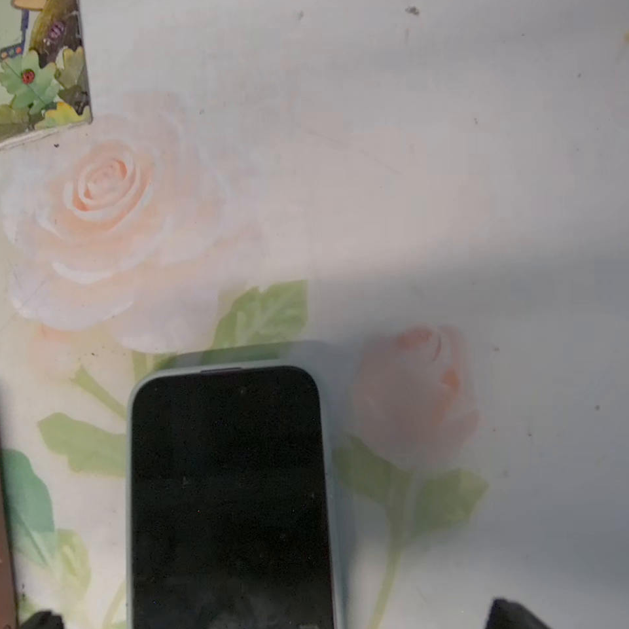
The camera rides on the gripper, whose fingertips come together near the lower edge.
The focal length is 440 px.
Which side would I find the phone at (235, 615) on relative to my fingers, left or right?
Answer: left
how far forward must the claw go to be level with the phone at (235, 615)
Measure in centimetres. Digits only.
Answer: 4
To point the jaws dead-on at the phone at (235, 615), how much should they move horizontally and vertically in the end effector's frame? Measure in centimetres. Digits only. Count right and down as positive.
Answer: [-1, 5]
